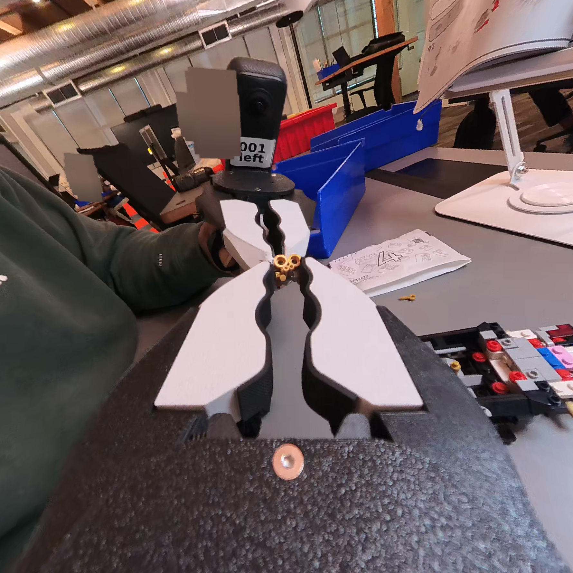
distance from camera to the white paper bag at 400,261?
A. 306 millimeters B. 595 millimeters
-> A
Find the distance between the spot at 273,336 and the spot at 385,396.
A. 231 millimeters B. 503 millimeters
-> A
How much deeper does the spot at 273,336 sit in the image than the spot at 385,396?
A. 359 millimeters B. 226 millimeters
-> B
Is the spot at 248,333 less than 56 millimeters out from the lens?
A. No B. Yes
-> A
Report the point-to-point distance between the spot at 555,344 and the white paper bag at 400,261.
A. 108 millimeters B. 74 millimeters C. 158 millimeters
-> C
